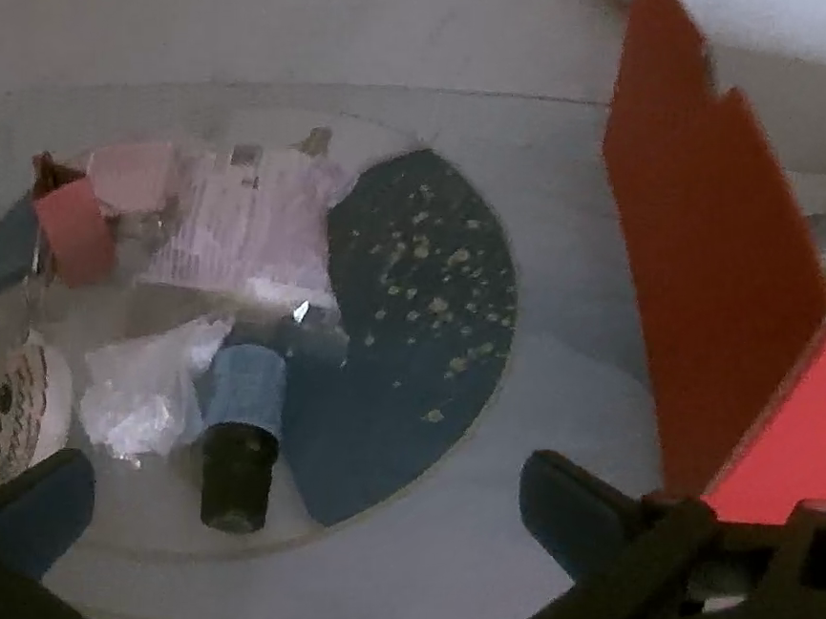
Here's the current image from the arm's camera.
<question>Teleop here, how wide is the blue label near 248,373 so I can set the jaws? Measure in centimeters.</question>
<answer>About 2.4 centimeters</answer>
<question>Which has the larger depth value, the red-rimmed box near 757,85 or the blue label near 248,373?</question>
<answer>The red-rimmed box</answer>
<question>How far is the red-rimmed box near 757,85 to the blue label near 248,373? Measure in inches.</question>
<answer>About 10.9 inches</answer>
